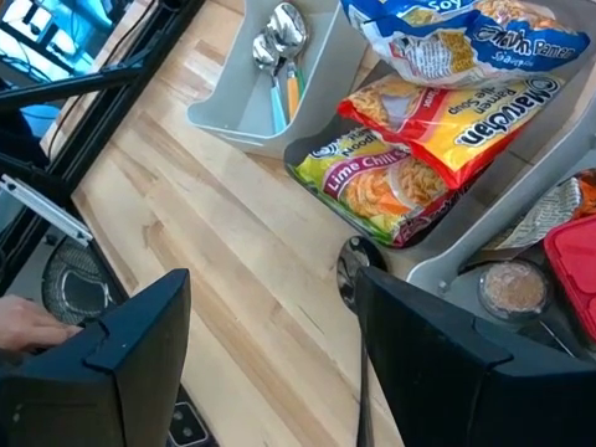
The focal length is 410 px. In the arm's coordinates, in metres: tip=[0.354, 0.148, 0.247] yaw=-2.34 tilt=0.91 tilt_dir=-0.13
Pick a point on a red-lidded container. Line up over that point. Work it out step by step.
Red-lidded container: at (594, 246)
Going straight down, the gripper lands at: (462, 330)
Gap right in the picture ≈ 0.081 m
Gap up in the picture ≈ 0.037 m
Picture right, in the arm's axes = (cos(yaw), sin(yaw)) = (cos(-2.34), sin(-2.34)) = (-0.696, -0.718)
Picture up, in the arm's axes = (-sin(yaw), cos(yaw)) = (0.718, -0.696)
Move = gap right * picture right + gap up * picture up = 0.081 * (-0.696, -0.718) + 0.037 * (0.718, -0.696) = (-0.030, -0.084) m
Target = tip + move = (0.354, 0.148) + (-0.030, -0.084) = (0.324, 0.064) m
Distance to move = sqrt((-0.030)^2 + (-0.084)^2) = 0.089 m
Lined up before moving (within 0.02 m)? 0.089 >= 0.02, so no
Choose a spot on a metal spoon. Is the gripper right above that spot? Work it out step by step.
Metal spoon: at (265, 51)
Going straight down, the gripper lands at: (462, 330)
Gap right in the picture ≈ -0.148 m
Gap up in the picture ≈ 0.313 m
Picture right, in the arm's axes = (cos(yaw), sin(yaw)) = (cos(-2.34), sin(-2.34)) = (-0.696, -0.718)
Picture up, in the arm's axes = (-sin(yaw), cos(yaw)) = (0.718, -0.696)
Move = gap right * picture right + gap up * picture up = -0.148 * (-0.696, -0.718) + 0.313 * (0.718, -0.696) = (0.328, -0.112) m
Target = tip + move = (0.354, 0.148) + (0.328, -0.112) = (0.682, 0.036) m
Distance to move = sqrt(0.328^2 + (-0.112)^2) = 0.347 m
Lined up (within 0.02 m)? 0.347 >= 0.02, so no
